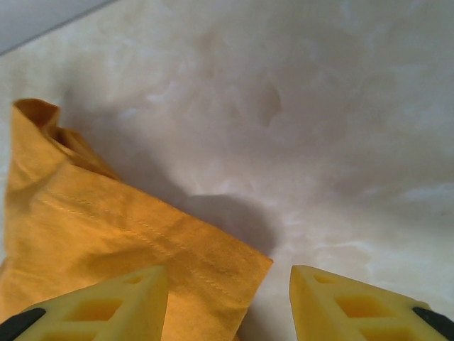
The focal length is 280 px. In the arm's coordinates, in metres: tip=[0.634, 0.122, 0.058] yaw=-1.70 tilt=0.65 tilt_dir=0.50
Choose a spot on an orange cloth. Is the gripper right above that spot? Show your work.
Orange cloth: at (81, 229)
Where the gripper would land: (256, 258)
Gap right in the image: about -0.082 m
Gap up in the image: about 0.012 m
Image right, in the arm's axes = (cos(yaw), sin(yaw)) = (cos(-1.70), sin(-1.70)) = (-0.129, -0.992)
Image up, in the arm's axes = (-sin(yaw), cos(yaw)) = (0.992, -0.129)
Move = gap right * image right + gap up * image up = -0.082 * (-0.129, -0.992) + 0.012 * (0.992, -0.129) = (0.022, 0.080) m
New position = tip + move = (0.634, 0.122) + (0.022, 0.080) = (0.656, 0.202) m
Distance to move = sqrt(0.022^2 + 0.080^2) = 0.083 m
Lined up (within 0.02 m)? 0.083 >= 0.02, so no
